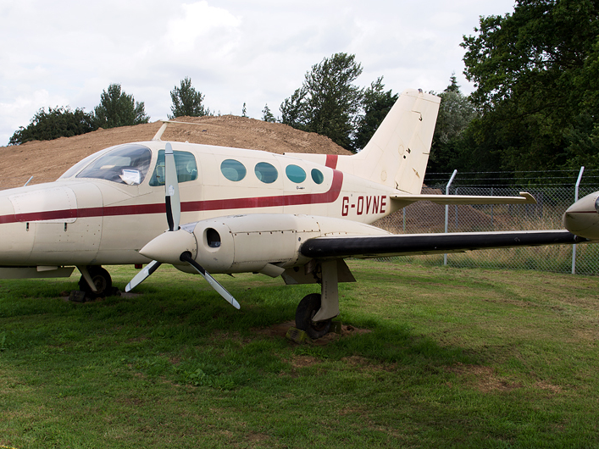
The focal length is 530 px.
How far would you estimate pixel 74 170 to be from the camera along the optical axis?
7.68m

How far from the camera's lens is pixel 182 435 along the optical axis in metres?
4.54

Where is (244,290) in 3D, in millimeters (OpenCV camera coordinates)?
(-1174, 1393, 11305)

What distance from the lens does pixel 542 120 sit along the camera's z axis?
80.9 feet

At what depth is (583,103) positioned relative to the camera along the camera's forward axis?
19.9 metres

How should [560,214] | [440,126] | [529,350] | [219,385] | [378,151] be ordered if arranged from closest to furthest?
[219,385], [529,350], [378,151], [560,214], [440,126]

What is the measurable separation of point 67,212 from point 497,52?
21.6 metres

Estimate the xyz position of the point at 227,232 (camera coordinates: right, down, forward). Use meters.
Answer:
(-0.83, 0.09, 6.13)

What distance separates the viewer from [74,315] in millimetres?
8577

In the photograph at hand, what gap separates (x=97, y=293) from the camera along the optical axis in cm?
975

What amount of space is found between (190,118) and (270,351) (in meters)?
56.2

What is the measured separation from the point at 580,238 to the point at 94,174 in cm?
597

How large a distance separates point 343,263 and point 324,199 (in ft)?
5.28

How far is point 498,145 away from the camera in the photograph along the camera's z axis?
149 feet

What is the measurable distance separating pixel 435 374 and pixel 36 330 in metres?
5.43

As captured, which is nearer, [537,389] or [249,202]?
[537,389]

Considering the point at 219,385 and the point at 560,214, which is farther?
the point at 560,214

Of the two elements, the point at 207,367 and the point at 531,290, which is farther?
the point at 531,290

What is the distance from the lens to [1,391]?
5274mm

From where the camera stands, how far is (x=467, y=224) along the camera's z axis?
1964 cm

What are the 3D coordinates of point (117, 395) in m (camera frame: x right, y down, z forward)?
(-1.85, 1.73, 5.35)

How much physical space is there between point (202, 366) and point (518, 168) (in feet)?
119

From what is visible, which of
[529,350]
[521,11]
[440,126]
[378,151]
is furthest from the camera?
[440,126]
